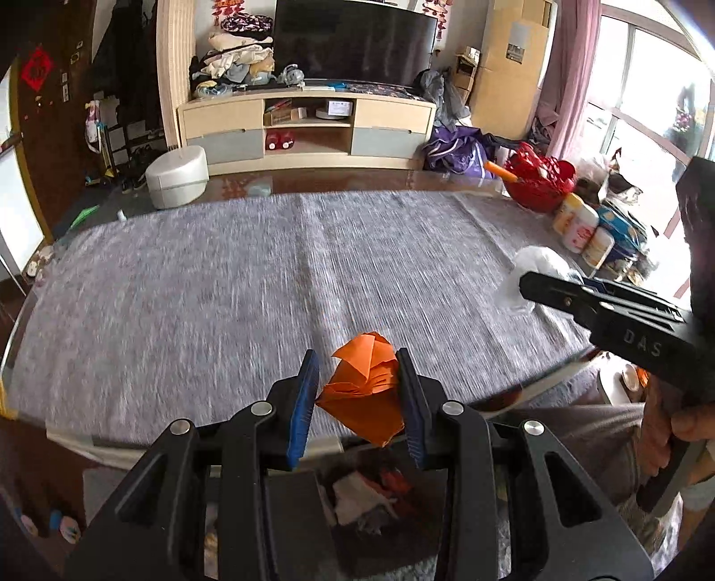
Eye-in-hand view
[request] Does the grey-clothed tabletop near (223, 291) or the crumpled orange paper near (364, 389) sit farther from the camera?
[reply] grey-clothed tabletop
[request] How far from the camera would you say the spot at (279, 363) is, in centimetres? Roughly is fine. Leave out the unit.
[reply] 24
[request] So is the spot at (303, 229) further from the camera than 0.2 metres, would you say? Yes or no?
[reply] yes
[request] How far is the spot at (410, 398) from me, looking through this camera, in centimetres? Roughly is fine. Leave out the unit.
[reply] 9
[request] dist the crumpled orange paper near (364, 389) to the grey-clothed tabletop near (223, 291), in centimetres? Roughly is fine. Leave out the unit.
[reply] 25
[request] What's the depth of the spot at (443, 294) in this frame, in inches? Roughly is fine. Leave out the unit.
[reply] 13
